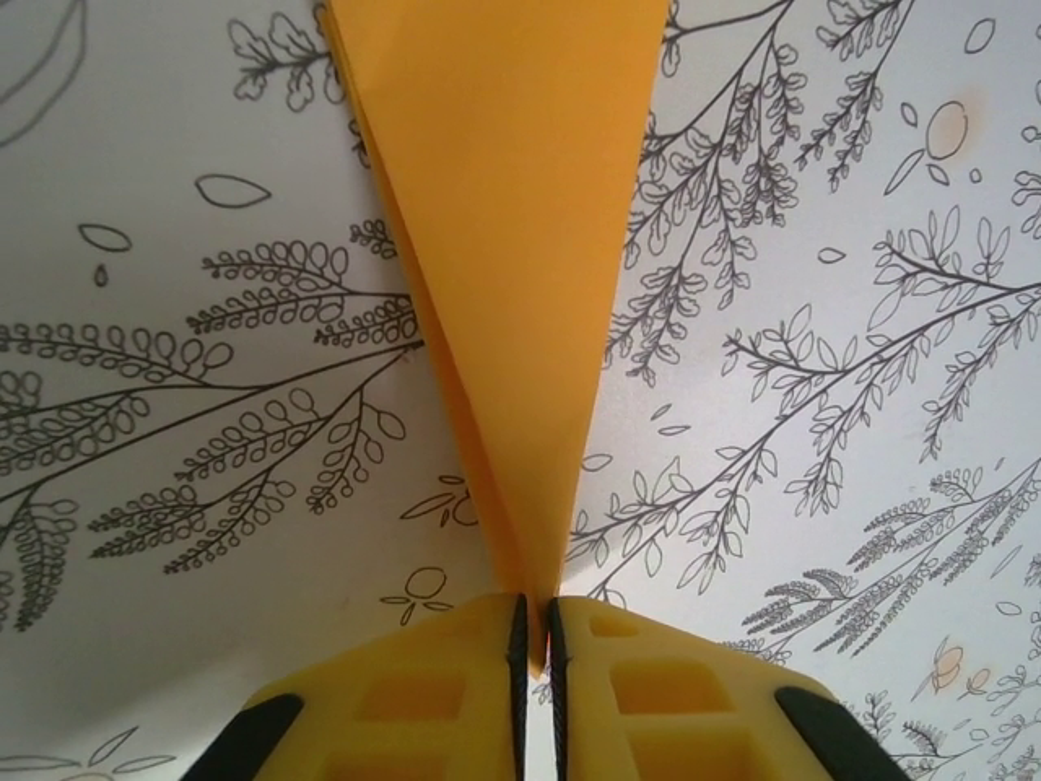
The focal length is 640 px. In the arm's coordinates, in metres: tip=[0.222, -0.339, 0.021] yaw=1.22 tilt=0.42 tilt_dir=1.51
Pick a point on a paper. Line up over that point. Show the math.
Paper: pixel (505, 196)
Going straight down, the gripper lands at: (519, 595)
Gap right in the image ≈ -0.002 m
Gap up in the image ≈ 0.061 m
Image right, in the arm's axes = (cos(yaw), sin(yaw)) = (cos(1.22), sin(1.22)) = (0.344, 0.939)
Image up, in the arm's axes = (-sin(yaw), cos(yaw)) = (-0.939, 0.344)
Move = gap right × image right + gap up × image up = -0.002 × (0.344, 0.939) + 0.061 × (-0.939, 0.344) = (-0.058, 0.019) m
Target = tip + move = (0.222, -0.339) + (-0.058, 0.019) = (0.164, -0.320) m
Length of the move = √((-0.058)² + 0.019²) = 0.061 m
Already lined up (within 0.02 m)? 0.061 ≥ 0.02, so no
